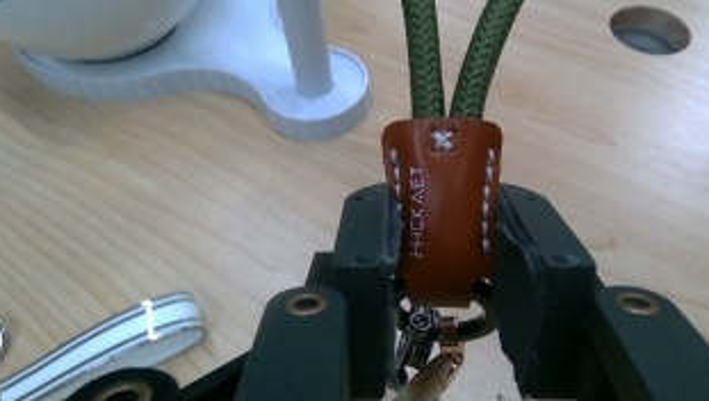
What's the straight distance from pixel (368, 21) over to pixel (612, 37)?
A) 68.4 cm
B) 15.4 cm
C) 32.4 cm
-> B) 15.4 cm
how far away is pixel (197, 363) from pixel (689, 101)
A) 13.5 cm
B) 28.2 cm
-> B) 28.2 cm
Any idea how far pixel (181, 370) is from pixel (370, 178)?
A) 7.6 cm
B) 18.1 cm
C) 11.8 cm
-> C) 11.8 cm
